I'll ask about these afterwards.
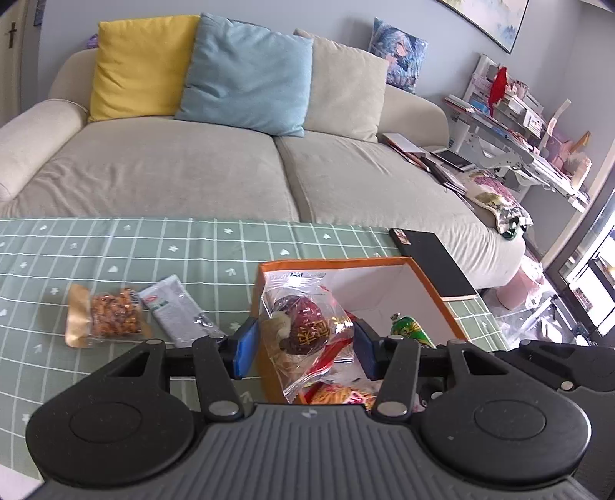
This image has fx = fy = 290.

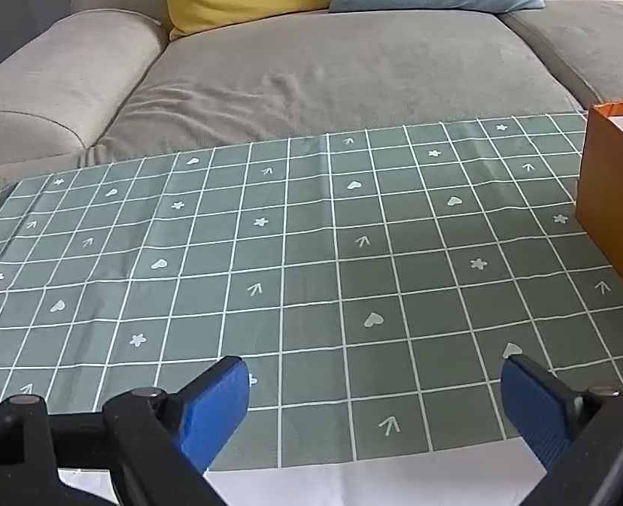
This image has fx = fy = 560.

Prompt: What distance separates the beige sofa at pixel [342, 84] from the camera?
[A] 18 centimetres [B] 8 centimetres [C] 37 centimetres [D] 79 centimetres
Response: [D]

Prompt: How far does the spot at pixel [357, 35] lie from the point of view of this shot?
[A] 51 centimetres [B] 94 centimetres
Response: [B]

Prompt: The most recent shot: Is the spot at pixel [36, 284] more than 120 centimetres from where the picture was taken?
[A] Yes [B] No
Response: [B]

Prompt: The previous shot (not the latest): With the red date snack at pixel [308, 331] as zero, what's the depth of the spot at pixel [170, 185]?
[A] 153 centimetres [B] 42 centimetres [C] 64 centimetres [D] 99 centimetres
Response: [B]

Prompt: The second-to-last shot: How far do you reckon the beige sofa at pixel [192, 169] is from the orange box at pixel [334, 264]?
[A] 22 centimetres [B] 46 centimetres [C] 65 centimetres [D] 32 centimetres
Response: [B]

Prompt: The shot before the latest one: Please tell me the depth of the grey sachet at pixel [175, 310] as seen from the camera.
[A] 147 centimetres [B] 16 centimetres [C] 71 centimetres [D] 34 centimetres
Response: [D]

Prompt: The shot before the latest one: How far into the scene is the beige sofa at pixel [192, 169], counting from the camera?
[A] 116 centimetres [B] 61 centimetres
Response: [B]

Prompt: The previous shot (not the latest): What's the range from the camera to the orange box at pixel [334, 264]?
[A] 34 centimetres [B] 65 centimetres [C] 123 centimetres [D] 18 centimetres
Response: [A]

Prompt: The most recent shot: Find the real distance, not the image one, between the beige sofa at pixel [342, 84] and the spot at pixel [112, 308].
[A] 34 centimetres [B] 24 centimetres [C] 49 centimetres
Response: [C]

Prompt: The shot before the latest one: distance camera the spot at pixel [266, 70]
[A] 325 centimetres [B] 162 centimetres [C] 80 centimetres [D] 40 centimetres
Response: [C]

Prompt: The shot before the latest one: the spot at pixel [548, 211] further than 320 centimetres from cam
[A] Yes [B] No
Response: [B]

